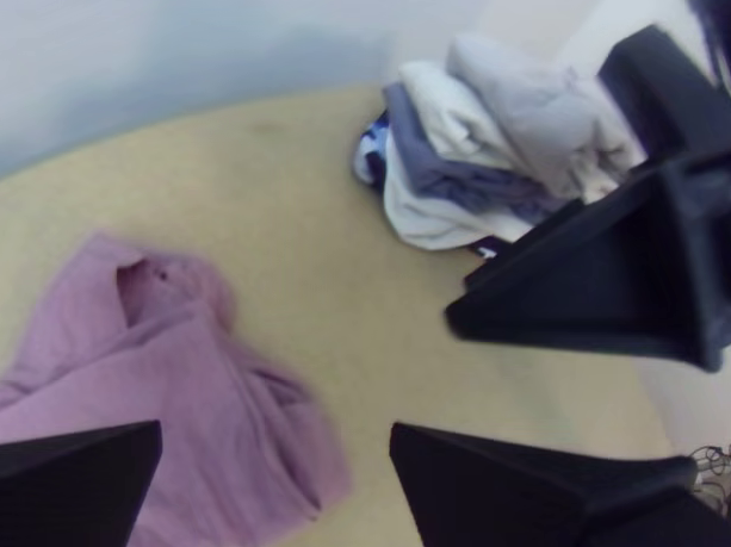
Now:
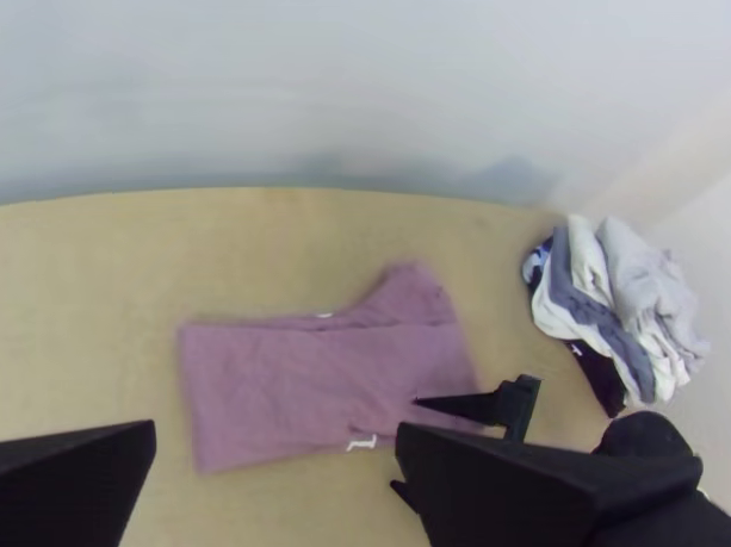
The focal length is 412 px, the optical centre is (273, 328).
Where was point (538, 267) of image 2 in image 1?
[375, 153]
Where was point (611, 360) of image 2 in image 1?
hidden
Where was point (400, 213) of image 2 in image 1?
[107, 169]
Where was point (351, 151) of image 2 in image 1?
[9, 121]
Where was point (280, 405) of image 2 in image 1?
out of view
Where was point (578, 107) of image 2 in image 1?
out of view
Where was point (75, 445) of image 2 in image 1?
on the gripper
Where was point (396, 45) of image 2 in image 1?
out of view
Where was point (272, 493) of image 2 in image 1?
out of view
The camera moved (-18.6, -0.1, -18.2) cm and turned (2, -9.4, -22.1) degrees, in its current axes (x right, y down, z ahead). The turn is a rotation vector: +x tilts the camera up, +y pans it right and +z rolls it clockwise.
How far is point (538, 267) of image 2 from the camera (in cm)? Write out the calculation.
In image 1: (375, 153)
Lens distortion: too large to triangulate
Estimated depth ≈ 49.6 cm
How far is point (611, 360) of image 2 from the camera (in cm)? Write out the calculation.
In image 1: hidden, so can't triangulate
Estimated depth ≈ 46.5 cm
